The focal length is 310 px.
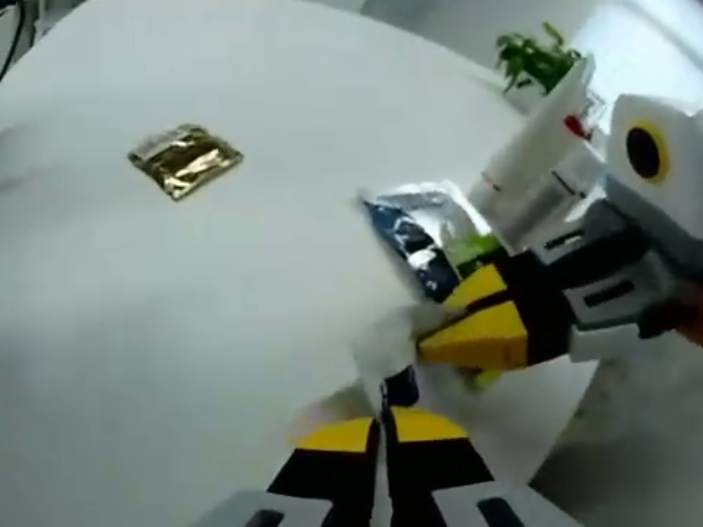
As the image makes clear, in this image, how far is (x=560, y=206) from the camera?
8.92 inches

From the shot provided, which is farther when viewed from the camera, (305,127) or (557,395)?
(305,127)

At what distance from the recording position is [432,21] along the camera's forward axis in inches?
91.40

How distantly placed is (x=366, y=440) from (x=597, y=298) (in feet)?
0.357

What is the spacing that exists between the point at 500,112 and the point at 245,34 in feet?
2.000

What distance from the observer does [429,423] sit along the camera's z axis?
85 mm

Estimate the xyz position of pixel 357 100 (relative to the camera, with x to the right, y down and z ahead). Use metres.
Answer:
(0.005, -0.193, 0.335)

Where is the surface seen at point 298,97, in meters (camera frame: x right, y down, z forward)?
(-0.056, -0.171, 0.289)

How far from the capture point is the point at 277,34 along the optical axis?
0.416 metres

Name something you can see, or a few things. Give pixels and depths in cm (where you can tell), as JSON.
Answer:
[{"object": "white table", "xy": [108, 314], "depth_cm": 11.3}, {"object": "small gold packet", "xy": [186, 159], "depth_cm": 18.4}, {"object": "white tubes", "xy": [535, 159], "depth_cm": 23.3}, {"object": "thin white sachet", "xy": [383, 345]}]

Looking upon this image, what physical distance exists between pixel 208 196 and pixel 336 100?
20.9cm

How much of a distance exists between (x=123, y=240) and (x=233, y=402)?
104 millimetres

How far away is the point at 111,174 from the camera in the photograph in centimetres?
15.4

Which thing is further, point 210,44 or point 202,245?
point 210,44

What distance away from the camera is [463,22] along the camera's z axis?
2113 mm

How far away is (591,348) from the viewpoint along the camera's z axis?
0.096 metres

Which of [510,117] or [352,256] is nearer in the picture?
[352,256]

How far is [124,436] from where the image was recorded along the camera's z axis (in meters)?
0.088
